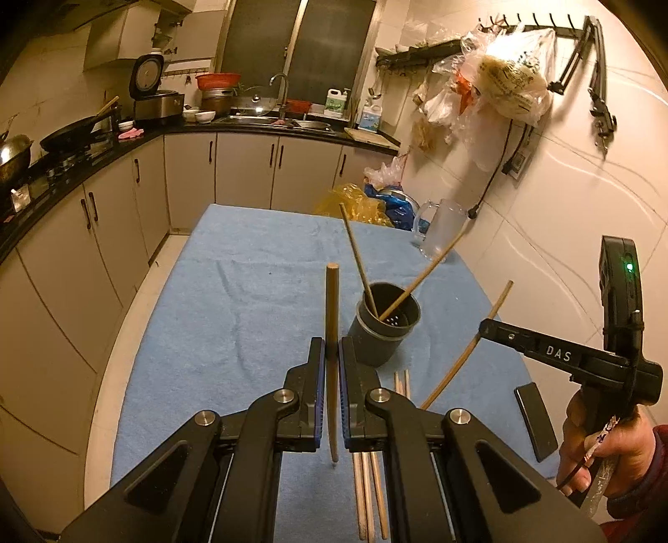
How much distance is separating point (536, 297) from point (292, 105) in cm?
183.6

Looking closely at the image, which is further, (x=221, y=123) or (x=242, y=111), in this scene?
(x=242, y=111)

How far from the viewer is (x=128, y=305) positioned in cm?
102.7

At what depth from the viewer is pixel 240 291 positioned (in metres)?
0.404

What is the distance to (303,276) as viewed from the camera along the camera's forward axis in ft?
1.538

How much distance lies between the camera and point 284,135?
4.104 feet

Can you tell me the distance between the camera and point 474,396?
13.38 inches

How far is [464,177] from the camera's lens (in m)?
0.820

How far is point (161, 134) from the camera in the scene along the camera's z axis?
1.042 m

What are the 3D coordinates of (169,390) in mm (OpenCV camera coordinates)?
(-201, 139, 248)

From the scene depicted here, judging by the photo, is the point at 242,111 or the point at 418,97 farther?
the point at 242,111

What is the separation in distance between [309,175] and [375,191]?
1.632ft

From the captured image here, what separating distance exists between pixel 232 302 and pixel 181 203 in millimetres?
1422

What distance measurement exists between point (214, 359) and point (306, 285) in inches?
8.22

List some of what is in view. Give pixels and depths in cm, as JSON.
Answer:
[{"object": "blue-clothed counter", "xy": [233, 301], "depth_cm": 38.5}]

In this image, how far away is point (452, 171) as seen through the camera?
0.888 meters

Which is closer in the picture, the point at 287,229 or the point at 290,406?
the point at 290,406

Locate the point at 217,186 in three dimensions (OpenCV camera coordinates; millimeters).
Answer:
(-701, -560, 1393)
